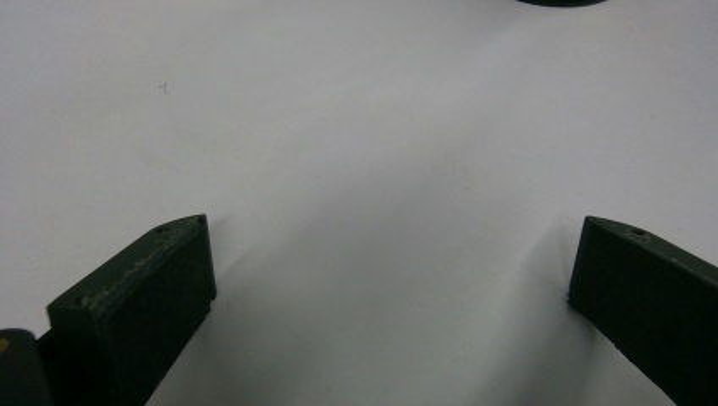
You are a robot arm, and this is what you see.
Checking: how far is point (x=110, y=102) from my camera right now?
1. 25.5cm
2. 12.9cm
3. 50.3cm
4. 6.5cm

2.

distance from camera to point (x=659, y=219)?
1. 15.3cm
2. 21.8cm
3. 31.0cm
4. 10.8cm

4.

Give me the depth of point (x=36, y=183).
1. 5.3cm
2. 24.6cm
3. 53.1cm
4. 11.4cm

4.

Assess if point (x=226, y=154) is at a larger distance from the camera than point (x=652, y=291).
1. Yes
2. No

1.

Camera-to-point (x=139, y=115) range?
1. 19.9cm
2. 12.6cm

2.

